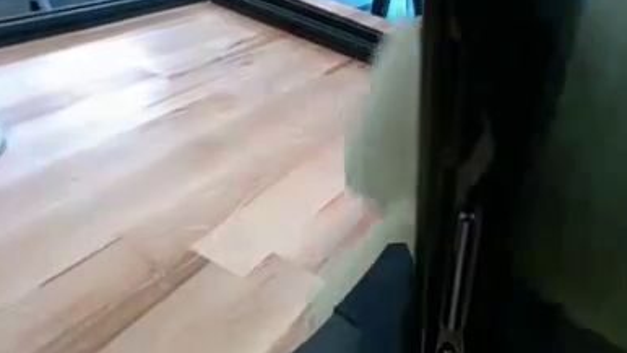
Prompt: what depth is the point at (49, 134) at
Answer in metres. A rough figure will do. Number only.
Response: 0.44

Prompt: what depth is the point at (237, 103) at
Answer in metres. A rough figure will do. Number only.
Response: 0.52

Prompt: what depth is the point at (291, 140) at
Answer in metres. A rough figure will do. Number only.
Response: 0.48

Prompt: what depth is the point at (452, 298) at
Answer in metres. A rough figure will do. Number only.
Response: 0.07

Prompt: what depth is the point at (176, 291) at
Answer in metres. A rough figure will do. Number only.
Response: 0.32

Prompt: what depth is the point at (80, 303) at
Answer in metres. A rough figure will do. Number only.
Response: 0.31

